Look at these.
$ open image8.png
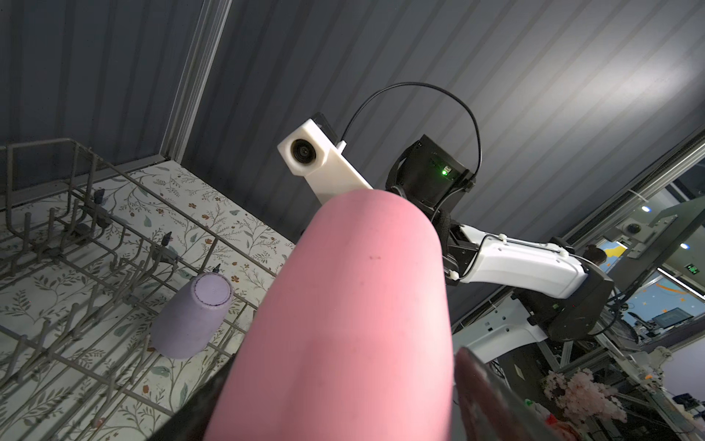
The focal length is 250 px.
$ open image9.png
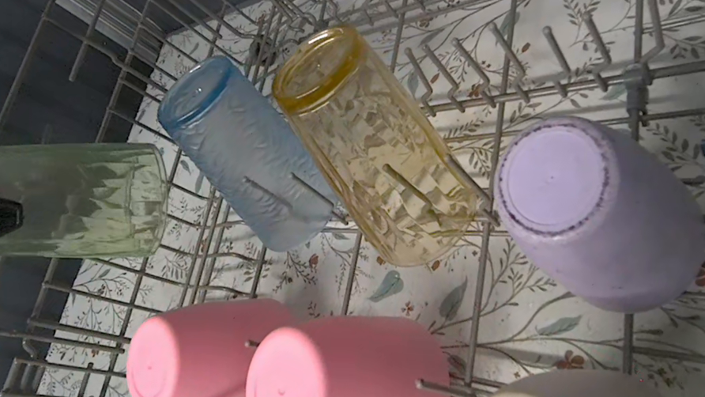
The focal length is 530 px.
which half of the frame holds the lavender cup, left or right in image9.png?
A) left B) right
B
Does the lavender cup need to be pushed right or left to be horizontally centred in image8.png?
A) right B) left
A
